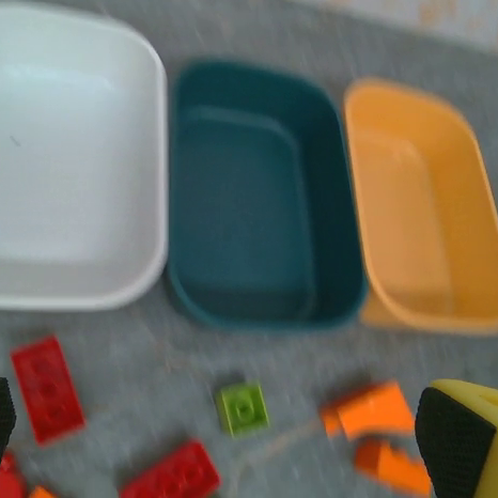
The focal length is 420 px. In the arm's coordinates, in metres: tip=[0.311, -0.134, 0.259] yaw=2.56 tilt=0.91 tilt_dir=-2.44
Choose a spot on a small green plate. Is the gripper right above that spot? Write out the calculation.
Small green plate: at (242, 407)
Spot straight below the gripper: (107, 415)
Offset right in the picture ≈ 0.098 m
Offset up in the picture ≈ 0.006 m
Picture right, in the arm's axes = (cos(yaw), sin(yaw)) = (cos(2.56), sin(2.56)) = (-0.836, 0.549)
Picture up, in the arm's axes = (-sin(yaw), cos(yaw)) = (-0.549, -0.836)
Move = offset right × picture right + offset up × picture up = 0.098 × (-0.836, 0.549) + 0.006 × (-0.549, -0.836) = (-0.085, 0.049) m
Target = tip + move = (0.311, -0.134) + (-0.085, 0.049) = (0.226, -0.085) m
Length of the move = √((-0.085)² + 0.049²) = 0.098 m
Lined up (within 0.02 m)? 0.098 ≥ 0.02, so no
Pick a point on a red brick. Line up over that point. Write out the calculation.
Red brick: at (47, 386)
Spot straight below the gripper: (107, 415)
Offset right in the picture ≈ -0.044 m
Offset up in the picture ≈ 0.018 m
Picture right, in the arm's axes = (cos(yaw), sin(yaw)) = (cos(2.56), sin(2.56)) = (-0.836, 0.549)
Picture up, in the arm's axes = (-sin(yaw), cos(yaw)) = (-0.549, -0.836)
Move = offset right × picture right + offset up × picture up = -0.044 × (-0.836, 0.549) + 0.018 × (-0.549, -0.836) = (0.027, -0.039) m
Target = tip + move = (0.311, -0.134) + (0.027, -0.039) = (0.338, -0.173) m
Length of the move = √(0.027² + (-0.039)²) = 0.047 m
Lined up to begin with (within 0.02 m)? 0.047 ≥ 0.02, so no
